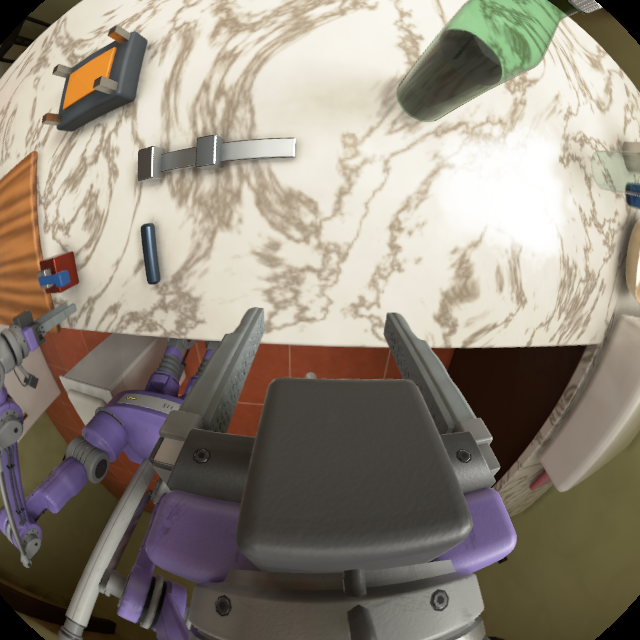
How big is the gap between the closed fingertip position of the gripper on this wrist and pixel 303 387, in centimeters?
12.2

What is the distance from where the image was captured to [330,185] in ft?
1.005

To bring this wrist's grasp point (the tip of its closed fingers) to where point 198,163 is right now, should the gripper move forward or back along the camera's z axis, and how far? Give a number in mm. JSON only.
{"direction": "forward", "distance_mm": 89}

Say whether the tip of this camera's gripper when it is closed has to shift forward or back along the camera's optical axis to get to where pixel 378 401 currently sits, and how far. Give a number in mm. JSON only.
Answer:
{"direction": "back", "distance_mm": 125}

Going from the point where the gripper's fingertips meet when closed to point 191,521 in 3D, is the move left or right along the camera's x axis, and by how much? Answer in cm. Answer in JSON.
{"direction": "left", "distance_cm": 2.9}

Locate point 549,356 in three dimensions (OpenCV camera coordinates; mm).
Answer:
(888, 141, 694)

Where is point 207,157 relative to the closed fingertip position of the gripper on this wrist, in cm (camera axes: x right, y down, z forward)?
(-14.6, -20.7, 8.7)

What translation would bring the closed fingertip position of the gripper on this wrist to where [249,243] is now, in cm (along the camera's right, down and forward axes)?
(-10.3, -10.9, 17.1)

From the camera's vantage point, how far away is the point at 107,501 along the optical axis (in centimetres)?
291.0

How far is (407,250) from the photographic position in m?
0.344

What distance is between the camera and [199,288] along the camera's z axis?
0.367 m

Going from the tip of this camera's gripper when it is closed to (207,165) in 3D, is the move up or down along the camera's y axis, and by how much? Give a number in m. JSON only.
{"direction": "up", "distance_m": 0.198}

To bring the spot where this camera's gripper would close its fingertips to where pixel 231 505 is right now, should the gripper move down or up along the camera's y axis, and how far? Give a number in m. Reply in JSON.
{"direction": "down", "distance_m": 0.038}

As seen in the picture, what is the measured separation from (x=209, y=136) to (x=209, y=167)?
1.72 inches

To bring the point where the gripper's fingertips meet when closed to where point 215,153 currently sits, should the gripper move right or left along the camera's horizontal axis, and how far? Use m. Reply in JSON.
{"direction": "left", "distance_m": 0.136}

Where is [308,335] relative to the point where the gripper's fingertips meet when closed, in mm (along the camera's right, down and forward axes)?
(-22, 24, 234)

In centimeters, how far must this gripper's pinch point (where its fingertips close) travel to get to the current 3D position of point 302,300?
21.3

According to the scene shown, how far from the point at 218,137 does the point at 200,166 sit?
0.045 meters

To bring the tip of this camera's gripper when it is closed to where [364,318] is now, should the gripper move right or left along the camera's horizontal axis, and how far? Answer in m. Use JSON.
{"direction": "right", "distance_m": 0.065}

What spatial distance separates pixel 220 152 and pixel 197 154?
0.031 m
